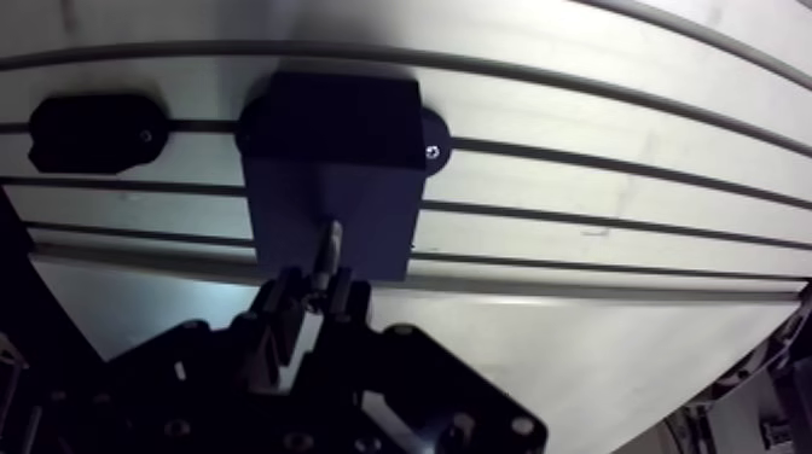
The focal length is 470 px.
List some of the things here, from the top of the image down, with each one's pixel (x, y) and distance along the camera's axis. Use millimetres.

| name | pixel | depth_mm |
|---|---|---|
| black plastic bracket | [96, 133] | 221 |
| black plastic bracket | [358, 153] | 181 |

